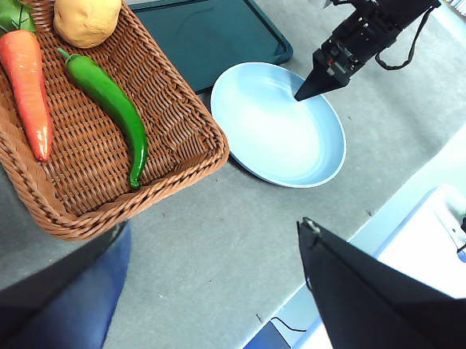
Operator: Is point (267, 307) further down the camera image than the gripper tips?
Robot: Yes.
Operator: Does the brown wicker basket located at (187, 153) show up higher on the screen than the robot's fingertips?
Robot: Yes.
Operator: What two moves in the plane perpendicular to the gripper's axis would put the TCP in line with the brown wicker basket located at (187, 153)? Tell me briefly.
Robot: Go 0.031 m to the left and 0.062 m down.
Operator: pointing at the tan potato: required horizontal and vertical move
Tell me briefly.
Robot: Jog 0.133 m to the left and 0.086 m up.
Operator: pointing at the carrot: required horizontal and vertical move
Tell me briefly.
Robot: Jog 0.181 m to the left and 0.015 m up.
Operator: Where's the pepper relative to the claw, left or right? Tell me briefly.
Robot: Left, I think.
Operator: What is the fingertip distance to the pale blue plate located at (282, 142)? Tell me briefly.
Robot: About 0.369 m straight-line.
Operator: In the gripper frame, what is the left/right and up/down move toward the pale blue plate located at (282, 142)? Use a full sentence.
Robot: The gripper should go 0.089 m to the right and 0.080 m down.
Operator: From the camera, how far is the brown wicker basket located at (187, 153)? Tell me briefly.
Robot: I'd say 0.393 m.
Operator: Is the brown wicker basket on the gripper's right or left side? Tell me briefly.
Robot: From what I can see, left.
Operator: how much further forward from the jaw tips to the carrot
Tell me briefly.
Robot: 0.234 m ahead.
